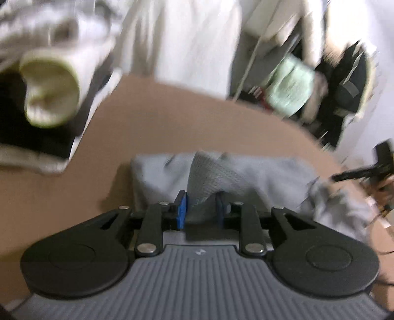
Question: How far does the white duvet near x=192, y=36 lie from the point of view of this shot? Roughly is fine. Tell me briefly.
Answer: Measured from the camera, the white duvet near x=192, y=36 is 33 in away.

Question: Depth estimate for pixel x=293, y=101, please. Roughly is fine. Tell me briefly.
Answer: The z-distance from the camera to pixel x=293, y=101 is 47 in.

Question: How far would I have to move to get from the white duvet near x=192, y=36 to pixel x=182, y=308 in a straight line? Roughly is fine. Tell me briefly.
Answer: The Euclidean distance from the white duvet near x=192, y=36 to pixel x=182, y=308 measures 42 in.

Question: I'd like the distance from the camera to pixel x=193, y=39. Roughly is fine. Tell me briefly.
Answer: The range from the camera to pixel x=193, y=39 is 33 in.

Question: Which is further off, pixel x=175, y=61 or pixel x=106, y=240? Tell me briefly.
Answer: Between pixel x=106, y=240 and pixel x=175, y=61, the one that lies farther from the camera is pixel x=175, y=61.

Question: Give me the range from the camera to pixel x=195, y=67. Roughly is fine. Tell me briefly.
Answer: From the viewpoint of this photo, pixel x=195, y=67 is 36 in away.

Question: Which one is less deep in the scene, pixel x=182, y=308 or pixel x=125, y=26? Tell me briefly.
Answer: Out of pixel x=182, y=308 and pixel x=125, y=26, closest to the camera is pixel x=182, y=308.

